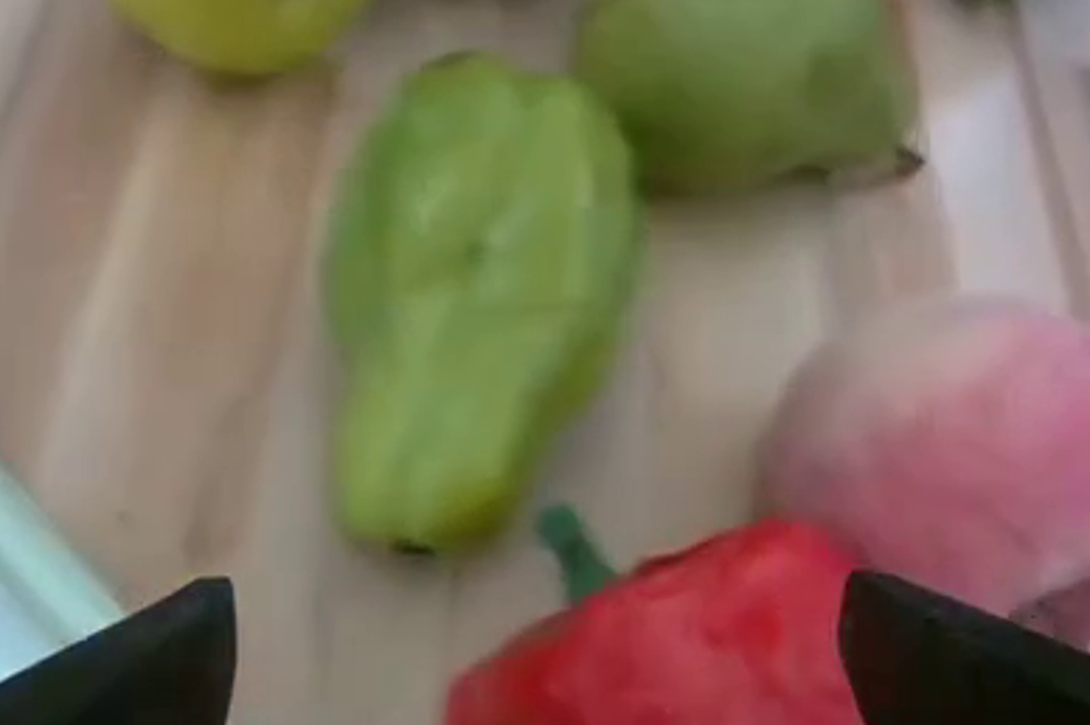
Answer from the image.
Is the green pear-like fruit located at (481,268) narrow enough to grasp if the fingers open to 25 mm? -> Nope
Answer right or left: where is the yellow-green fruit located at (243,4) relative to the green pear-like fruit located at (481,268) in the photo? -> Left
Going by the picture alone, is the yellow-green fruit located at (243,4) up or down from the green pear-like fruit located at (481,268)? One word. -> Up
